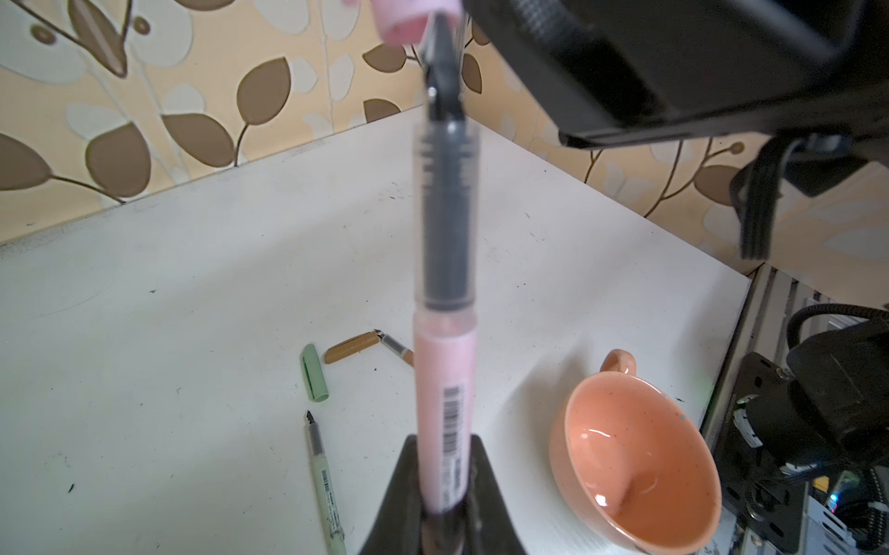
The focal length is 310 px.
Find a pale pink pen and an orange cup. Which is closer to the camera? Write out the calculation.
Pale pink pen: pixel (445, 374), depth ≈ 5.6 cm
Orange cup: pixel (635, 460), depth ≈ 28.8 cm
Depths: 5.6 < 28.8
Closer to the camera: pale pink pen
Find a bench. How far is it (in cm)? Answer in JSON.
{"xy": [192, 287], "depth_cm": 36.9}
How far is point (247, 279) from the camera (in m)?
0.39
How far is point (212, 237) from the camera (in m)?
0.42
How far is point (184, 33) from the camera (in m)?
0.41
